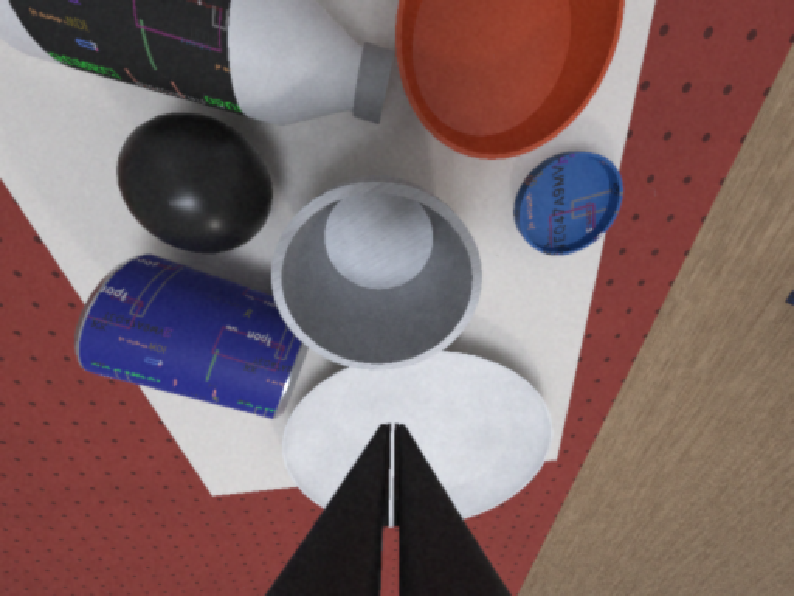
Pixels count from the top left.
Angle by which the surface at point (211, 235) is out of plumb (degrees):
51°
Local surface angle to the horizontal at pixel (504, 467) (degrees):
23°
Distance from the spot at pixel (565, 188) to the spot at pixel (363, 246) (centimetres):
13.2 centimeters
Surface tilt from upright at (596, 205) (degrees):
89°
